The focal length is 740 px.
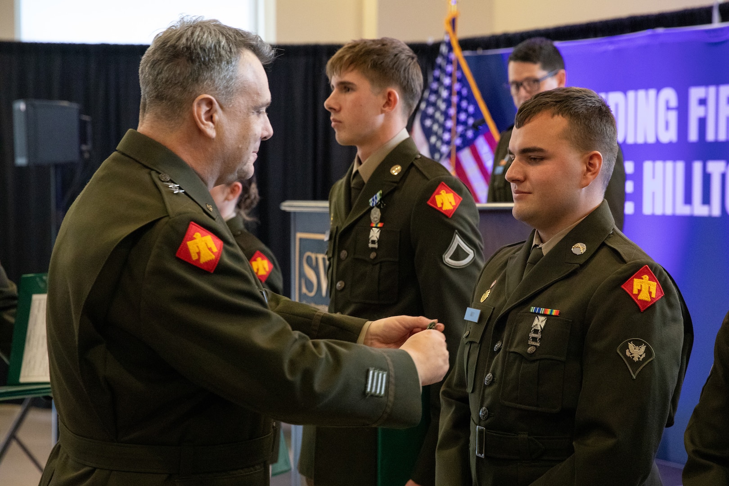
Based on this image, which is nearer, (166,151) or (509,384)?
(166,151)

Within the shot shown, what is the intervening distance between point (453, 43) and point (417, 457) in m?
3.16

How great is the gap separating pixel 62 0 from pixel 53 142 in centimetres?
157

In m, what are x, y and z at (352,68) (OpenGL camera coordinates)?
(-0.04, 0.58, -2.47)

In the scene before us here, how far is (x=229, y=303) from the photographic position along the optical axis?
3.99ft

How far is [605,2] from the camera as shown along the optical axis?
5484mm

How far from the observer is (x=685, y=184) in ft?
12.9

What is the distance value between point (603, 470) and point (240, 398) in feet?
2.43

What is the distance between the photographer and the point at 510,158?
11.3ft

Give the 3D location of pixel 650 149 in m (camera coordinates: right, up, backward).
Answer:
(1.59, 0.52, -4.09)

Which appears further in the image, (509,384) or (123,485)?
(509,384)

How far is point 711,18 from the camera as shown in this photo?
424 cm

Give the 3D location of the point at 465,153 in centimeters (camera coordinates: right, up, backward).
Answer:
(73, 64, -530)

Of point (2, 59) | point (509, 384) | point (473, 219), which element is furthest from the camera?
point (2, 59)

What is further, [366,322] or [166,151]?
[366,322]

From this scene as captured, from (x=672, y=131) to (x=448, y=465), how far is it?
9.42 feet

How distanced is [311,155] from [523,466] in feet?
16.3

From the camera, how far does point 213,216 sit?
53.5 inches

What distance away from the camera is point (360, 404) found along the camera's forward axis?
4.18 ft

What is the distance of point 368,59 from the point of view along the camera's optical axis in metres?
2.47

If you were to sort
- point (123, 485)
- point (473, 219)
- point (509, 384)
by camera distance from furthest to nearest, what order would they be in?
point (473, 219)
point (509, 384)
point (123, 485)

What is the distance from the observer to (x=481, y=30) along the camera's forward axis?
6.42 meters

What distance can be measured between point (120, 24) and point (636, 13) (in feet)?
13.9
